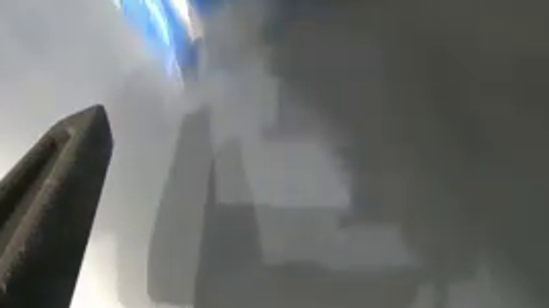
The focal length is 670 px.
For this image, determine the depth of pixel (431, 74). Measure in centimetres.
~22 centimeters.
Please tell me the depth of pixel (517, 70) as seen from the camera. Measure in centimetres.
~23 centimeters.
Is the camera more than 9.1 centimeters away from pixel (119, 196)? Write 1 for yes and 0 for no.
1
